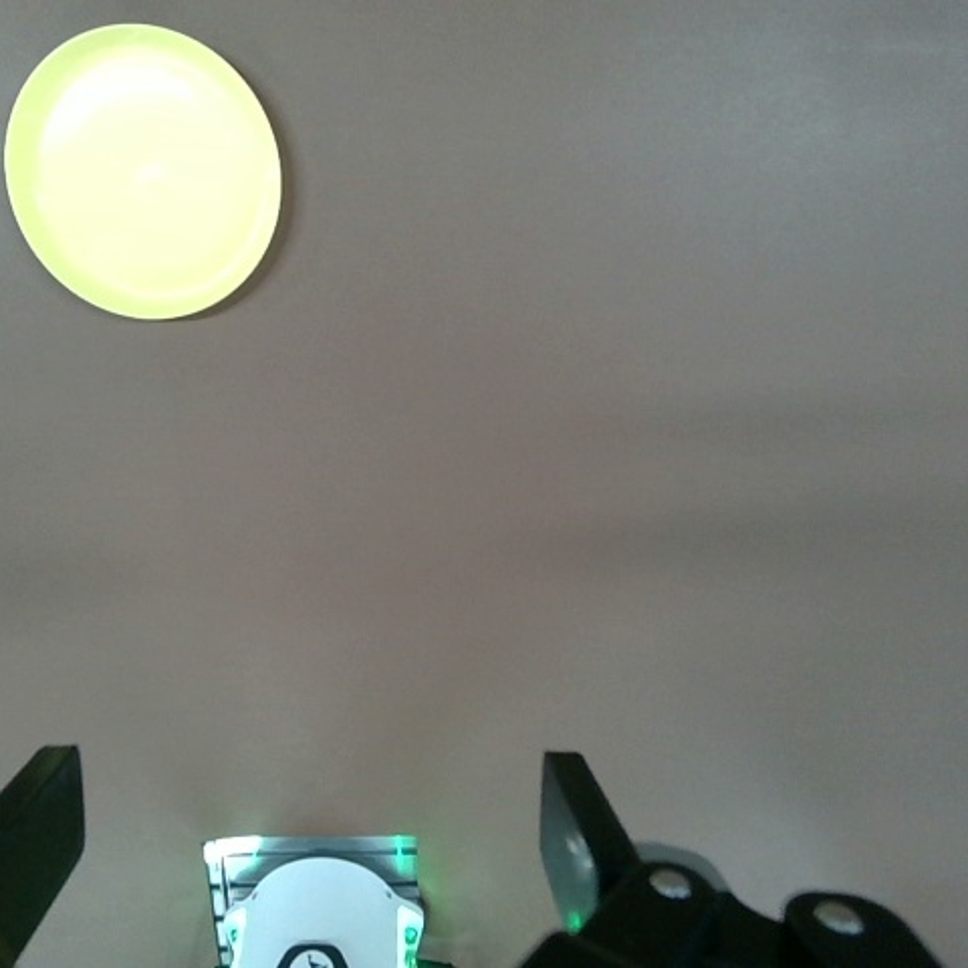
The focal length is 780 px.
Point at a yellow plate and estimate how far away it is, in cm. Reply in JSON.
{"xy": [140, 146], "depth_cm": 52.3}
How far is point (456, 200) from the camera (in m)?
0.533
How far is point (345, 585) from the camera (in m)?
0.631
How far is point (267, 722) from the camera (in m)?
0.674
